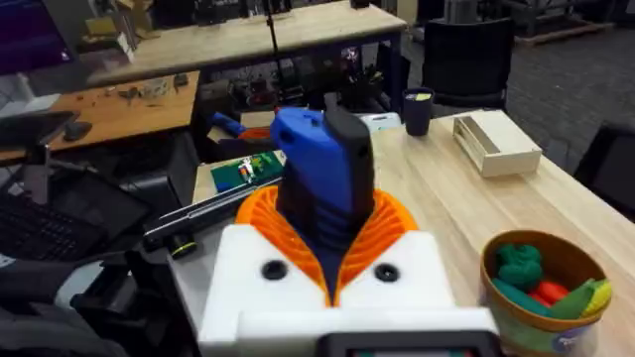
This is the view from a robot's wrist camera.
(1) i need the depth for the dark chair
Give it in feet. Round it.
Solution: 7
(2) Is the dark chair small enough across to fit a 3 feet opening? True or false?
Solution: True.
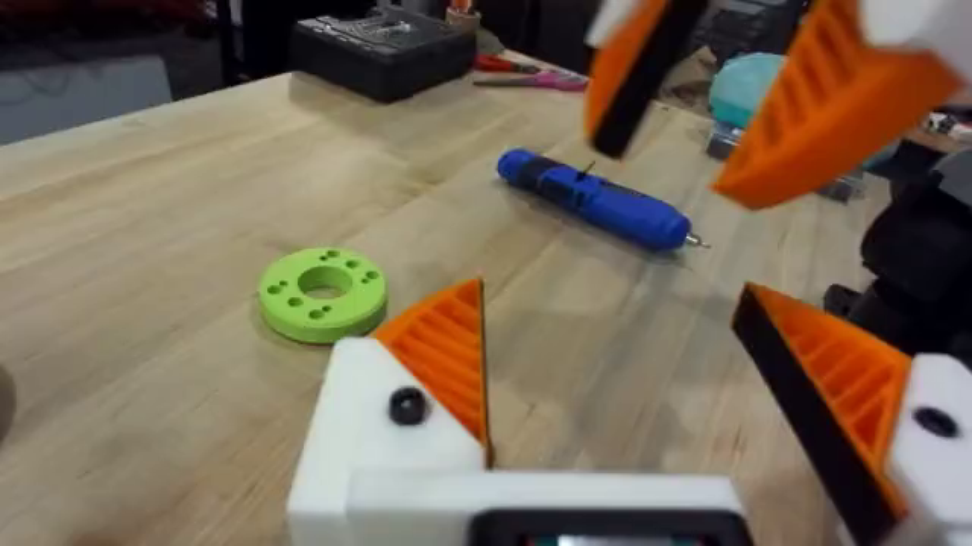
(3) i need the depth for the screwdriver
Give it in feet. Round it.
Solution: 2
(4) Is the screwdriver small enough across to fit a 0.2 feet opening? True or false?
Solution: True.
